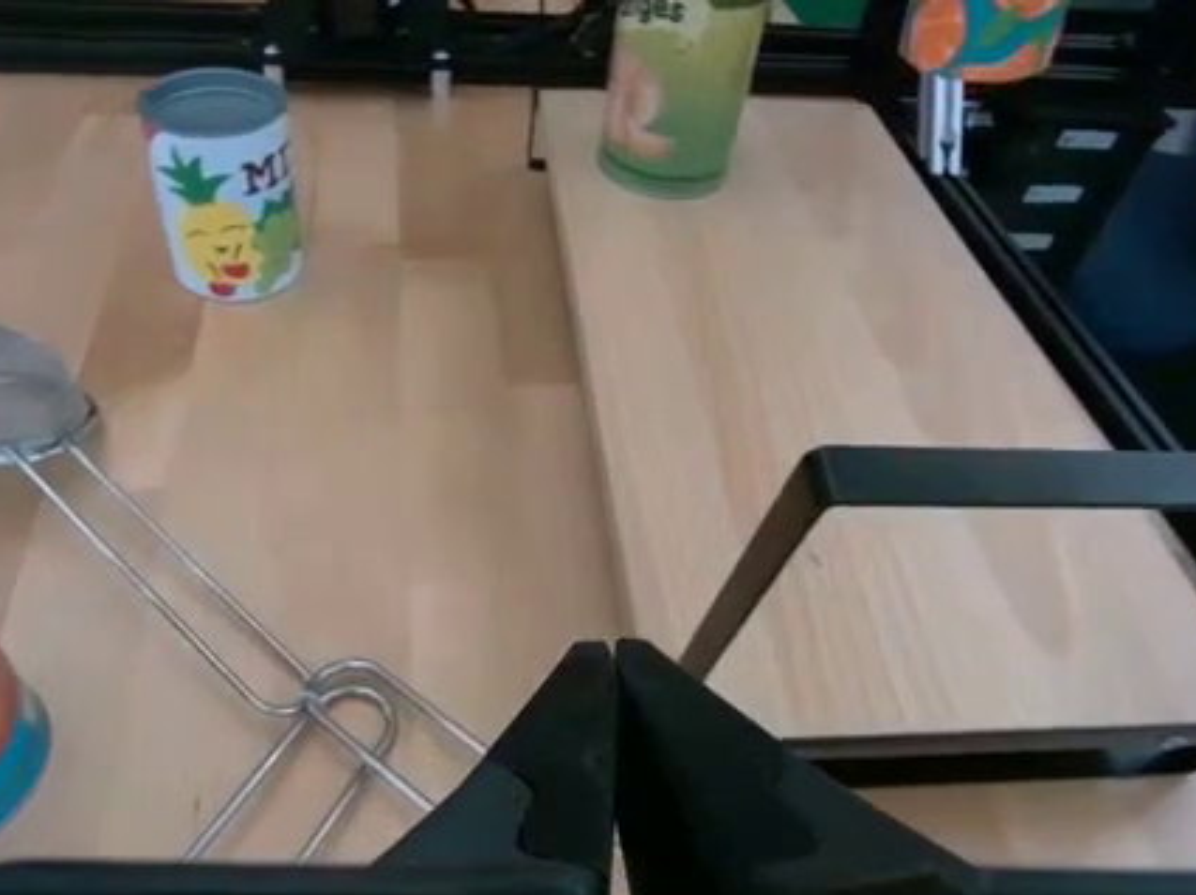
To swap the pineapple-labelled can at pixel column 215, row 111 and the green can at pixel column 676, row 71, which way should someone at the camera slide the pineapple-labelled can at pixel column 215, row 111, right or left?
right

From the camera's view, does putting your hand on the right side of the green can at pixel column 676, row 71 and pushing move the green can at pixel column 676, row 71 toward the pineapple-labelled can at pixel column 215, row 111?
yes

